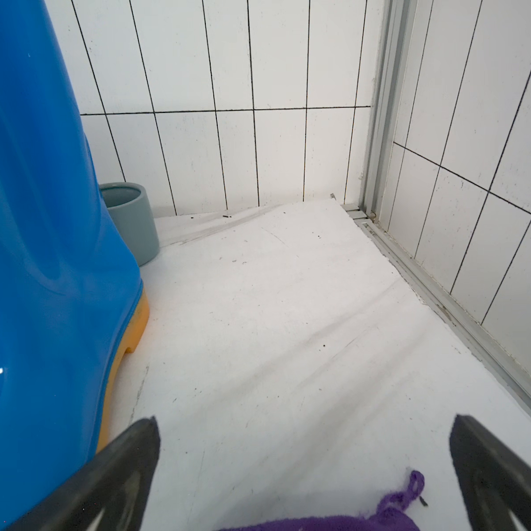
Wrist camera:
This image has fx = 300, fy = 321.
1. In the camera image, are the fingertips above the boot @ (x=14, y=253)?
no
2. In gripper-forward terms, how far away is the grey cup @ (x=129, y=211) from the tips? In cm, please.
24.8
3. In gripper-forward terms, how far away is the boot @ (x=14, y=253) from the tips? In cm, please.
8.4
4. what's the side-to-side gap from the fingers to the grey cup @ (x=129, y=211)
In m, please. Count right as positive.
-0.190
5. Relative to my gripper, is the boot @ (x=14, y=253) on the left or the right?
left
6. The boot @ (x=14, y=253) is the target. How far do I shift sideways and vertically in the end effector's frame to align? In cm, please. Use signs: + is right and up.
(-15.9, 2.0)
